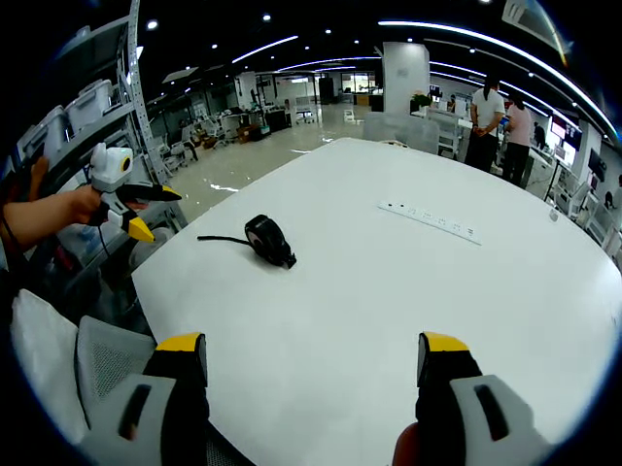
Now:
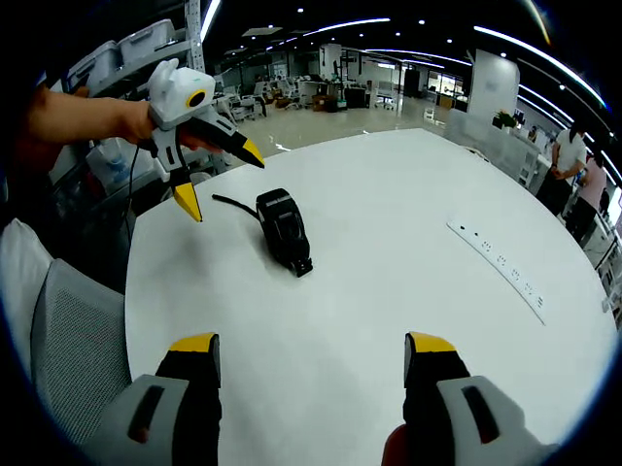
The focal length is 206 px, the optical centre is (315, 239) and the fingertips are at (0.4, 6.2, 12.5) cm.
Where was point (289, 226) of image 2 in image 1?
[276, 237]
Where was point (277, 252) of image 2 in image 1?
[271, 257]
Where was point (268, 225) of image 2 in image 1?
[263, 240]
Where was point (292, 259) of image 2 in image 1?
[281, 259]
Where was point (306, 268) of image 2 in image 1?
[292, 261]
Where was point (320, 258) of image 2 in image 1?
[300, 254]
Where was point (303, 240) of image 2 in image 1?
[285, 244]
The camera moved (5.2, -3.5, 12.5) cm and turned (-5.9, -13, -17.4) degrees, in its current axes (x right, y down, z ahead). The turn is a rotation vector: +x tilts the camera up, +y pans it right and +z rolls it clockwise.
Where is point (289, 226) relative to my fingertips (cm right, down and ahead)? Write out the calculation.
Same point in image 1: (276, 237)
Lens distortion: small
With the camera's turn undone = (276, 237) rotated by (5.9, 13, 17.4) degrees = (328, 212)
Shift in x = 328 - 289 = 39 px
Pixels from centre = 328 - 315 = 13 px
Depth = (focal length * move right - pixels from centre * move ahead) / shift = (206 * 5.2 - 13 * 12.5) / 39 = (1071.2 - 162.5) / 39 = 908.7 / 39 = 23.3 cm
Right of the camera = (x - centre x) * depth / focal length = (289 - 315) * 23.3 / 206 = -2.9 cm
Down from the camera = (y - centre y) * depth / focal length = (226 - 239) * 23.3 / 206 = -1.5 cm
From the fingertips = (right, down, depth) - fingertips = (-2.9, -1.5, 23.3) - (0.4, 6.2, 12.5) = (-3.3, -7.7, 10.8) cm
Would closing now pinch that exact spot? no
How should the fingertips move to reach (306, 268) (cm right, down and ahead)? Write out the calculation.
Same point in image 1: (292, 261)
Lens distortion: small
With the camera's turn undone = (292, 261) rotated by (5.9, 13, 17.4) degrees = (336, 239)
Shift in x = 336 - 306 = 30 px
Pixels from centre = 336 - 315 = 21 px
Depth = (focal length * move right - pixels from centre * move ahead) / shift = (206 * 5.2 - 21 * 12.5) / 30 = (1071.2 - 262.5) / 30 = 808.7 / 30 = 27.0 cm
Right of the camera = (x - centre x) * depth / focal length = (306 - 315) * 27.0 / 206 = -1.2 cm
Down from the camera = (y - centre y) * depth / focal length = (268 - 239) * 27.0 / 206 = 3.8 cm
From the fingertips = (right, down, depth) - fingertips = (-1.2, 3.8, 27.0) - (0.4, 6.2, 12.5) = (-1.6, -2.4, 14.5) cm
Would closing now pinch that exact spot? no
